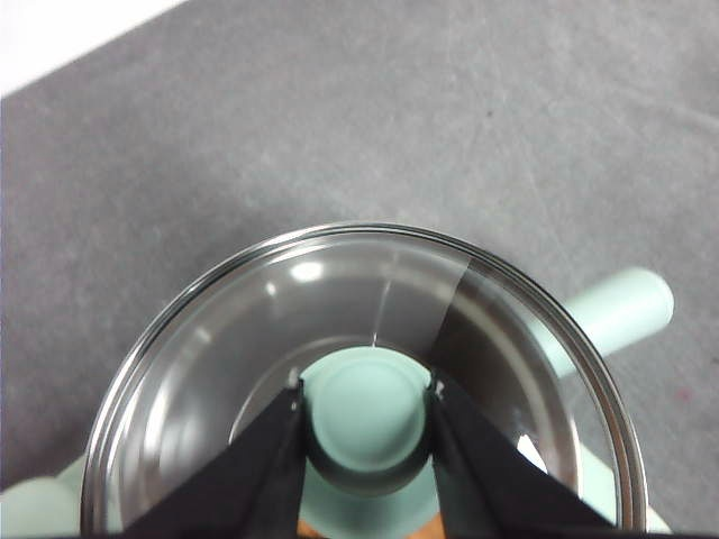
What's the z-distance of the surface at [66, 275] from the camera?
0.354 metres
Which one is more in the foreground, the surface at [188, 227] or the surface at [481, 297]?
the surface at [481, 297]
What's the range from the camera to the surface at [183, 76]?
0.440 metres
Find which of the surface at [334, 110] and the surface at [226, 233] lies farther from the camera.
the surface at [334, 110]
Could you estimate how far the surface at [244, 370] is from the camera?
0.183 metres
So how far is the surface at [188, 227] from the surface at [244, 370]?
0.221 metres
